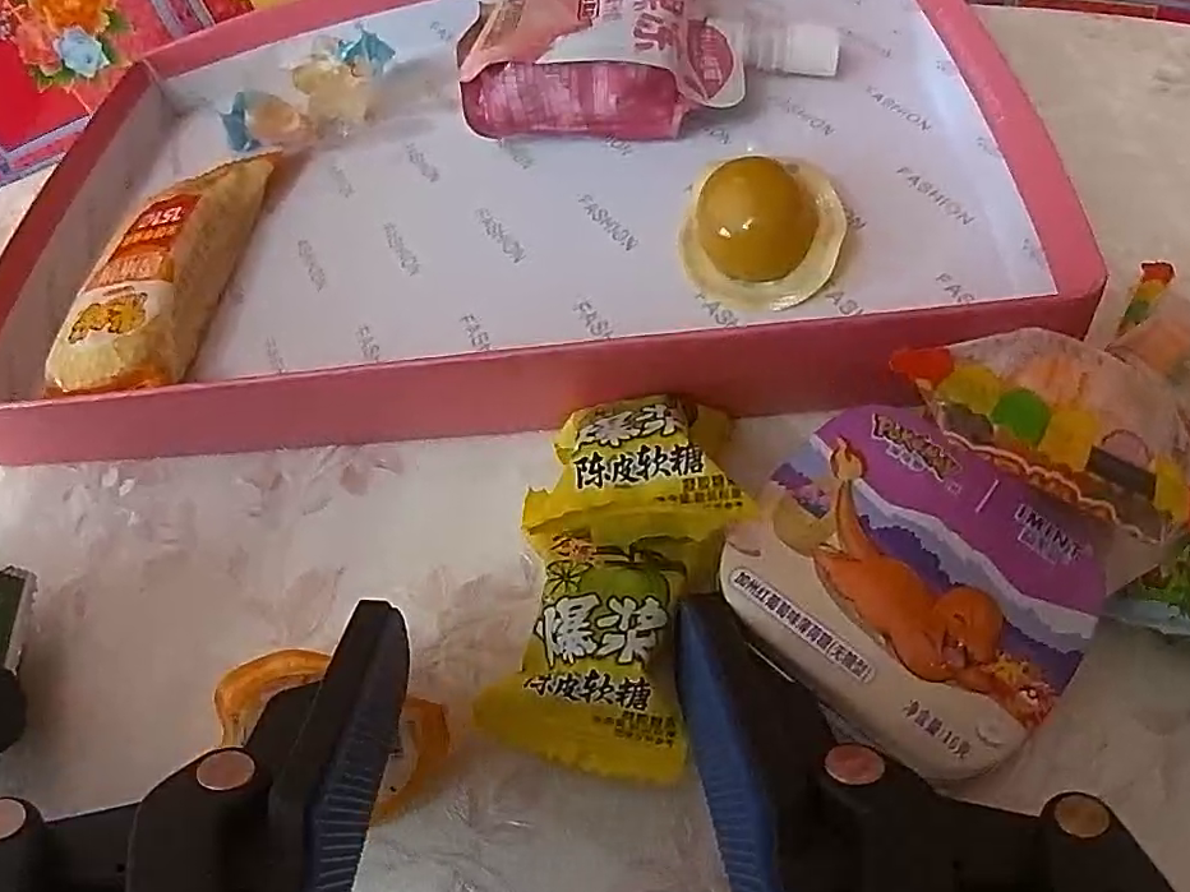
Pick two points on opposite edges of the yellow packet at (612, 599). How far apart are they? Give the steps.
Actual span ~ 6.1 cm
Endpoints: (571, 765), (663, 397)
Apparent span = sqrt((663 - 571)**2 + (765 - 397)**2) = 379 px
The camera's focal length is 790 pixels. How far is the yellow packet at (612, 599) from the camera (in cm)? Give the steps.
Depth = focal length * actual span / apparent span = 790 * 6.1 / 379 = 12.7 cm
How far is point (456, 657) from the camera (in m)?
0.136
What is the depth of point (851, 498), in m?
0.118
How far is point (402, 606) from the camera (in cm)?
14.4
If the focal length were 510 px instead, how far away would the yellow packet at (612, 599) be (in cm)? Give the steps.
Depth = focal length * actual span / apparent span = 510 * 6.1 / 379 = 8.2 cm
